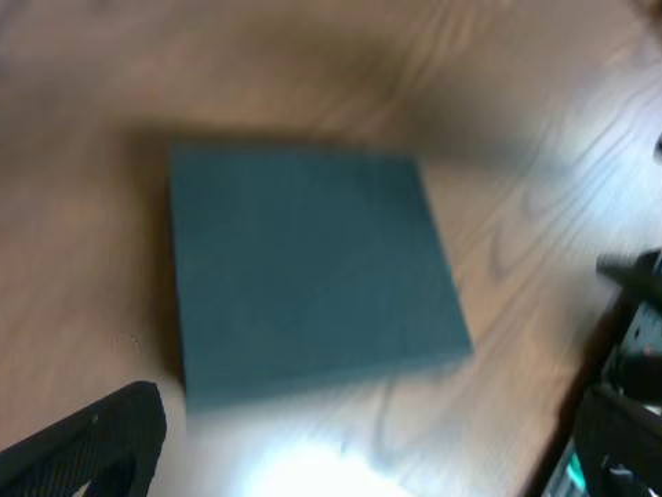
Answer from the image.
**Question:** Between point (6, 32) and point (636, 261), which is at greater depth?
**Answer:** point (636, 261)

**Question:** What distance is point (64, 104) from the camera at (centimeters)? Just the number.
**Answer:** 38.8

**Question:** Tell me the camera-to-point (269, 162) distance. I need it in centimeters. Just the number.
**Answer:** 34.6

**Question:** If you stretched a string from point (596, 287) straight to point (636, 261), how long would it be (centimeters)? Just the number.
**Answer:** 9.5

